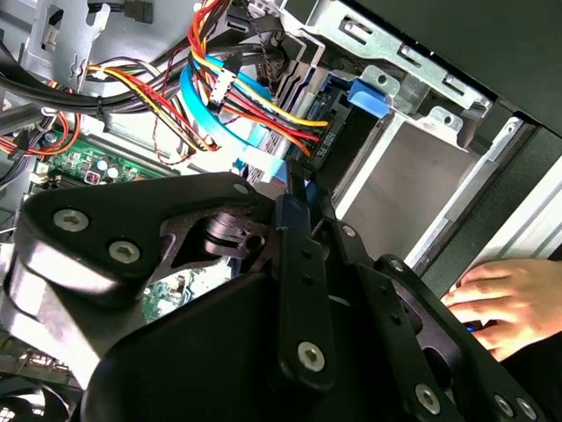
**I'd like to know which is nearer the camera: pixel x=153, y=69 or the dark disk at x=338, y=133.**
It looks like the dark disk at x=338, y=133 is nearer.

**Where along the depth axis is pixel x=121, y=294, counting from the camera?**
Around 6.8 cm.

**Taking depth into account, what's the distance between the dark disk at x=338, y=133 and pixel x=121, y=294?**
About 10.6 cm, straight-line.

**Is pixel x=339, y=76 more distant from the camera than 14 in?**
no

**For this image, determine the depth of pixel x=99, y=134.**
28.5 cm from the camera.

